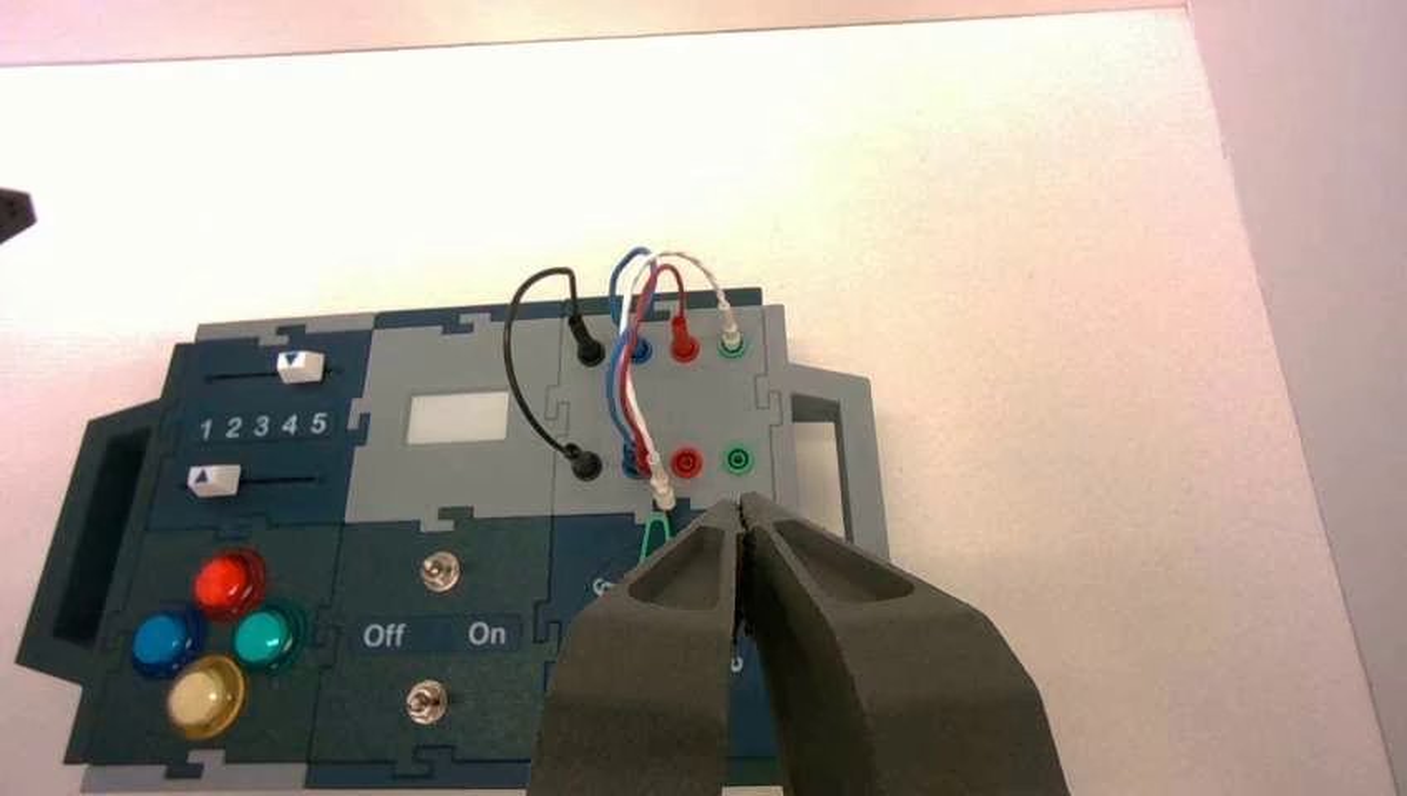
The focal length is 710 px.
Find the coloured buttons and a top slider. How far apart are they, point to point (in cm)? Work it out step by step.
Coloured buttons: at (231, 582), depth ≈ 30.7 cm
Top slider: at (301, 367), depth ≈ 33.7 cm
Difference across the image ≈ 9.7 cm
Depth difference = 33.7 − 30.7 = 3.0 cm
Total distance = √(difference across the image² + depth difference²) = √(9.7² + 3.0²) = 10.2 cm
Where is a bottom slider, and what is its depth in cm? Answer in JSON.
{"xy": [213, 480], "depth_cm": 32.6}
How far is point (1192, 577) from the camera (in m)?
0.36
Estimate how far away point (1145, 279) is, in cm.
41.9
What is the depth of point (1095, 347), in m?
0.41
